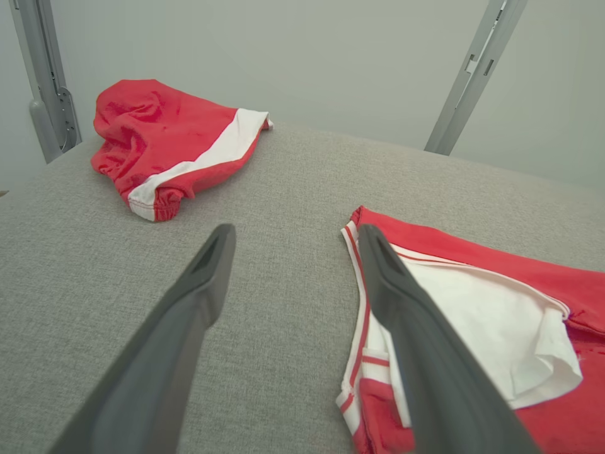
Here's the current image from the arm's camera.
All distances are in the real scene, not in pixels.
the spot at x=481, y=86 to the spot at x=37, y=294 straight line: 89.2 centimetres.
measured depth of the spot at x=37, y=294: 19.1 centimetres.
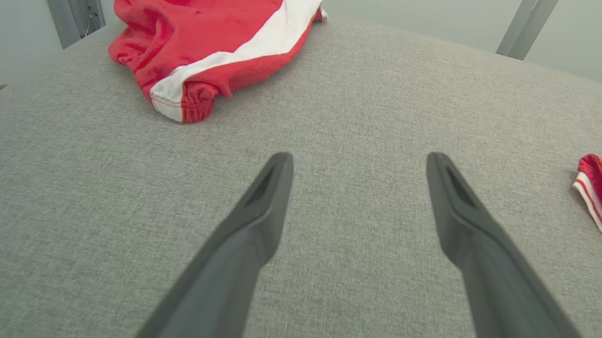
the spot at x=573, y=96 to the spot at x=95, y=84 straight line: 49.8 centimetres.
measured depth of the spot at x=573, y=96: 35.8 centimetres.
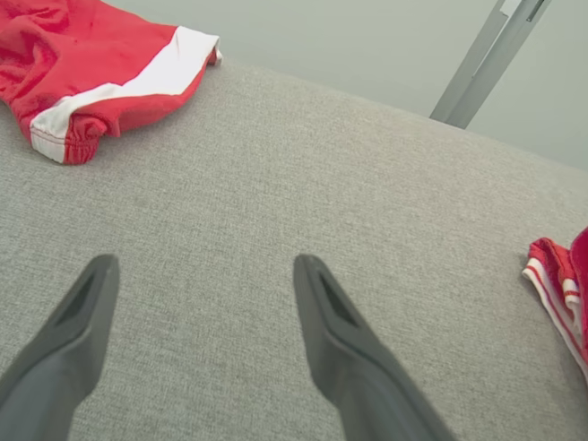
the spot at x=98, y=82 to the spot at x=297, y=30 straight line: 57.1 centimetres.
measured depth of the spot at x=439, y=239: 32.0 centimetres.
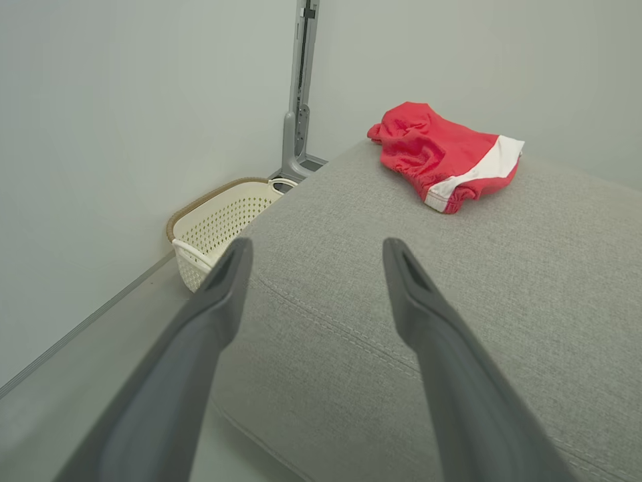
the spot at x=614, y=116 to the spot at x=23, y=251 straight line: 108.4 centimetres.
measured depth of the spot at x=333, y=66: 92.1 centimetres.
